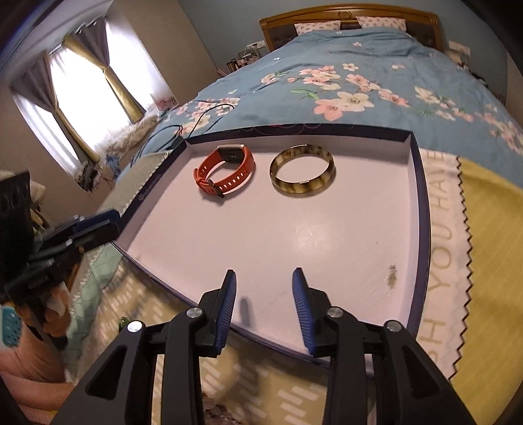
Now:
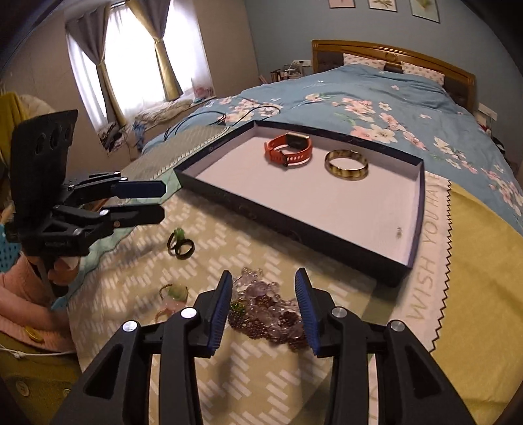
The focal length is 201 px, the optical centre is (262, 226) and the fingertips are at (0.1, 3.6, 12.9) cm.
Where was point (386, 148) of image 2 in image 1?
[356, 128]
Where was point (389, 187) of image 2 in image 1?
[370, 189]
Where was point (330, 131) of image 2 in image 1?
[273, 126]
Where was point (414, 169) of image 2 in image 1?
[401, 148]
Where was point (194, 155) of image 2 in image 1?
[127, 210]
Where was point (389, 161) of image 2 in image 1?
[363, 145]
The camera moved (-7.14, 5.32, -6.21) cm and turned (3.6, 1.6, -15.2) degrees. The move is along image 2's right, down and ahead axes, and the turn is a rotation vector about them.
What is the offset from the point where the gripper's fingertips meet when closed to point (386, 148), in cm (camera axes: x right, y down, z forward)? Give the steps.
Same point in image 1: (356, 128)
Lens distortion: too large to triangulate
Depth ≈ 22.7 cm
Right of the camera ≈ 17.3 cm
Down from the camera ≈ -10.8 cm
Offset = (right, down, depth) - fingertips = (17.3, -10.8, 22.7) - (0.1, 3.6, 12.9) = (17.2, -14.4, 9.8) cm
If I closed now, would that point be between the fingertips? no
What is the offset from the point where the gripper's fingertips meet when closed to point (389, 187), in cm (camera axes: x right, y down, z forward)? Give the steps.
Same point in image 1: (370, 189)
Lens distortion: too large to triangulate
Depth ≈ 21.4 cm
Right of the camera ≈ 16.1 cm
Down from the camera ≈ -5.0 cm
Offset = (right, down, depth) - fingertips = (16.1, -5.0, 21.4) - (0.1, 3.6, 12.9) = (16.0, -8.6, 8.5) cm
If I closed now, would that point be between the fingertips? no
